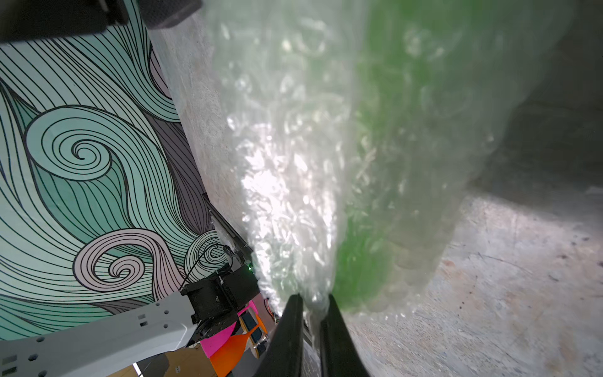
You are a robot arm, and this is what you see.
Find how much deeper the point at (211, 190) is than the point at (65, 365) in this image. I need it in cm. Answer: 26.4
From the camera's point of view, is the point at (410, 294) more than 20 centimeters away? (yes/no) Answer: No
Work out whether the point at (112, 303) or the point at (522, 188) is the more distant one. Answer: point at (112, 303)
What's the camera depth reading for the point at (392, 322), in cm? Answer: 17.2
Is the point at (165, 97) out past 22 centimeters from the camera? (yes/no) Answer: Yes
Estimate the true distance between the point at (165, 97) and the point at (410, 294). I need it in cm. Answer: 59.4
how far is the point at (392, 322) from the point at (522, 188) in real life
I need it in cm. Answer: 13.8
